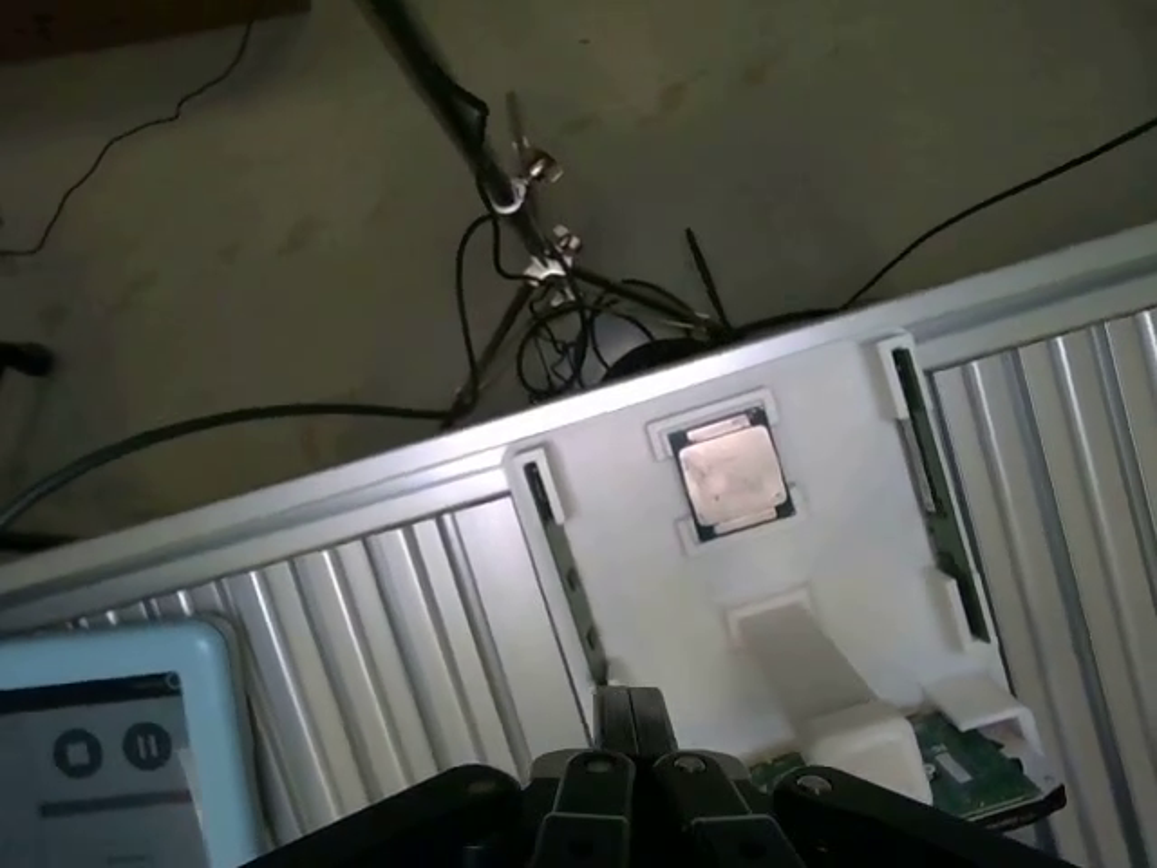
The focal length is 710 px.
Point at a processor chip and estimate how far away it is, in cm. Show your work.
Pixel: (729, 460)
Edge pixels: (716, 419), (747, 527)
Size in the image = √((747 − 716)² + (527 − 419)²) = 112 px
Physical size ≈ 5.1 cm
Depth = focal length × physical size ÷ size in the image = 710 × 5.1 ÷ 112 = 32.3 cm
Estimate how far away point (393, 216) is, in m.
1.195
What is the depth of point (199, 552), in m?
0.357
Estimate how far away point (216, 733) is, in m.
0.327
